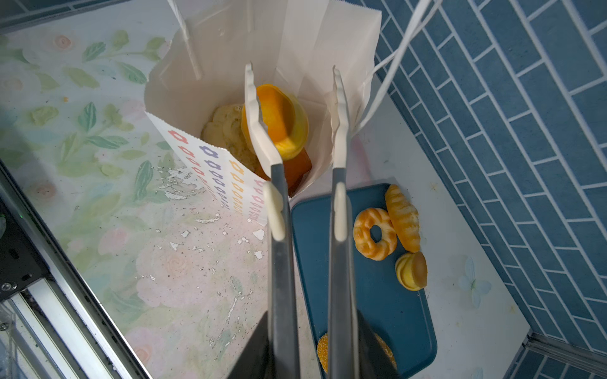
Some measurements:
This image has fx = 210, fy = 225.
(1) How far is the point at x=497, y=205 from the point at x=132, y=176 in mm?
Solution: ~760 millimeters.
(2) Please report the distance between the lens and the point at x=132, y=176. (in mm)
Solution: ~374 millimeters.
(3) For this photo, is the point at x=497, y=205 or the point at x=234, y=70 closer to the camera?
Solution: The point at x=234, y=70.
